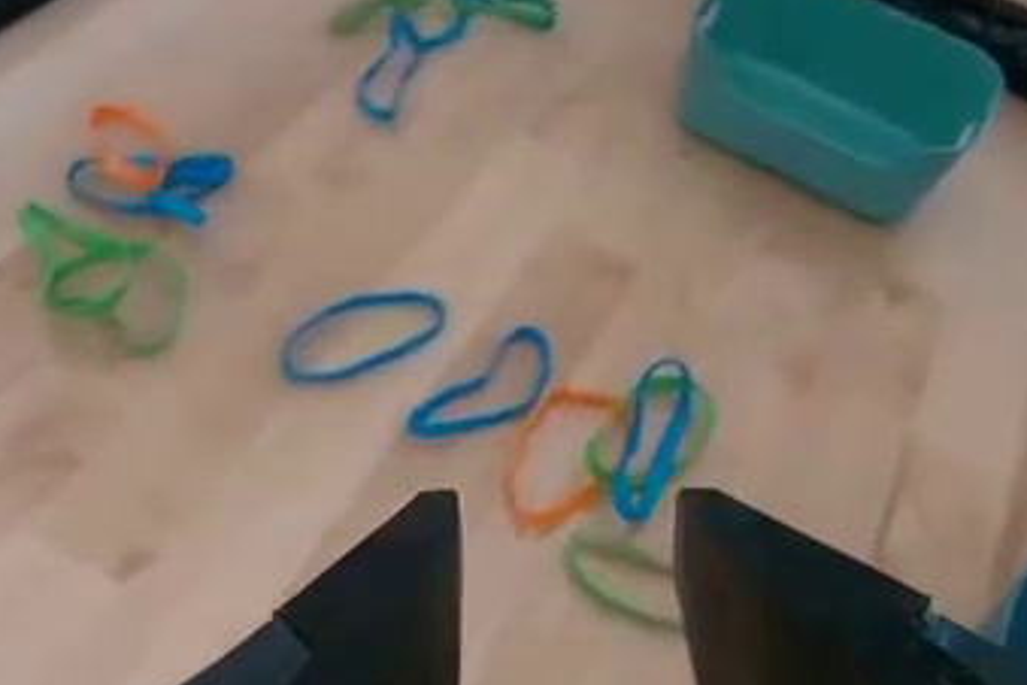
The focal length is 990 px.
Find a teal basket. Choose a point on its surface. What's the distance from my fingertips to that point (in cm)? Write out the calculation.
Where the fingertips would meet: pixel (566, 548), depth ≈ 11.0 cm
Teal basket: pixel (834, 92), depth ≈ 56.3 cm
Ahead = object depth - fingertip depth = 56.3 - 11.0 = 45.3 cm
Right of the fingertips ≈ 19.7 cm
Down from the fingertips ≈ -18.2 cm
Total distance = sqrt(ahead^2 + right^2 + down^2) = sqrt(45.3^2 + 19.7^2 + (-18.2)^2) = 52.6 cm
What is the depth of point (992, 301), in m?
0.491
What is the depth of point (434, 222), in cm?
46.8
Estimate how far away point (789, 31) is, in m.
0.554
